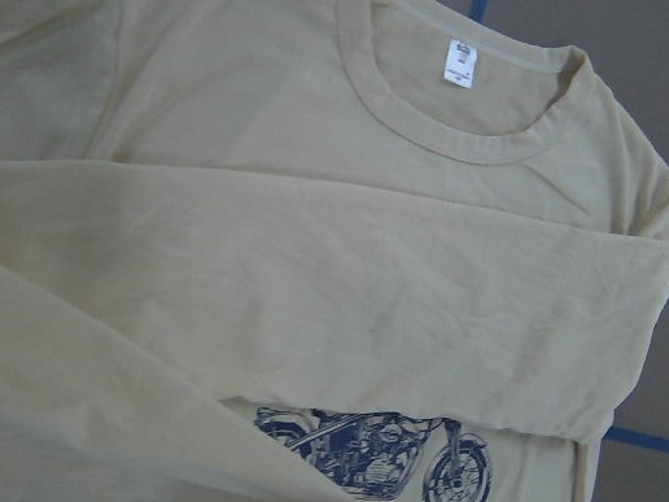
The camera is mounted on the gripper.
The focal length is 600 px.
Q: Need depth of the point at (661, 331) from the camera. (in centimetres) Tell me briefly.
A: The depth of the point at (661, 331) is 44.8 cm.
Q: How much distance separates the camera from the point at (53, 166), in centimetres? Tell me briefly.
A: The distance between the lens and the point at (53, 166) is 27.0 cm.
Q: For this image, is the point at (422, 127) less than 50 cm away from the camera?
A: Yes.
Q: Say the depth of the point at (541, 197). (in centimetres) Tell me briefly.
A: Measured from the camera, the point at (541, 197) is 39.2 cm away.
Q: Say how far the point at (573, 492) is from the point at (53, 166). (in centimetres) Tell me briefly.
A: The distance of the point at (573, 492) from the point at (53, 166) is about 37.8 cm.
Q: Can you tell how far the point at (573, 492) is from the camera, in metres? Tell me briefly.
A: The camera sees the point at (573, 492) at a depth of 0.409 m.
